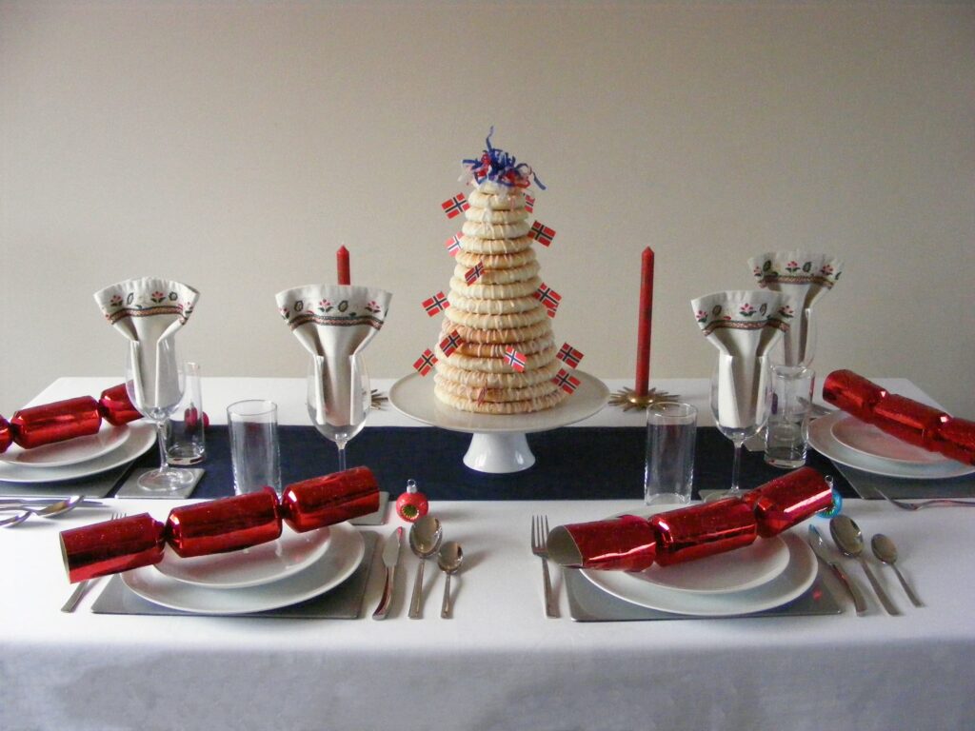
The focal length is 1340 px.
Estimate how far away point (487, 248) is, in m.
1.746
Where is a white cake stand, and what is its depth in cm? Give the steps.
Position in the image: (496, 429)
Endpoints: (397, 409), (602, 407)
Span in the image = √((602 - 397)² + (409 - 407)²) = 205 px
Actual span ≈ 27.4 cm
Depth = focal length · actual span / span in the image = 1340 · 27.4 / 205 = 179.1 cm
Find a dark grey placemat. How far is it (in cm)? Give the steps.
Position in the image: (305, 609)
Endpoints: (91, 607), (365, 590)
Span in the image = √((365 - 91)² + (607 - 590)²) = 275 px
Actual span ≈ 29.8 cm
Depth = focal length · actual span / span in the image = 1340 · 29.8 / 275 = 145.2 cm
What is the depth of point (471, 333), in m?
1.763
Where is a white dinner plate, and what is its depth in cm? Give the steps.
Position in the image: (254, 596)
Endpoints: (139, 596), (360, 563)
Span in the image = √((360 - 139)² + (596 - 563)²) = 223 px
Actual span ≈ 24.4 cm
Depth = focal length · actual span / span in the image = 1340 · 24.4 / 223 = 146.6 cm
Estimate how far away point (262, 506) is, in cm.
150.9
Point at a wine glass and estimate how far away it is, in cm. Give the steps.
Position in the image: (158, 407)
Endpoints: (158, 343), (166, 491)
Span in the image = √((166 - 158)² + (491 - 343)²) = 148 px
Actual span ≈ 18.8 cm
Depth = focal length · actual span / span in the image = 1340 · 18.8 / 148 = 170.2 cm
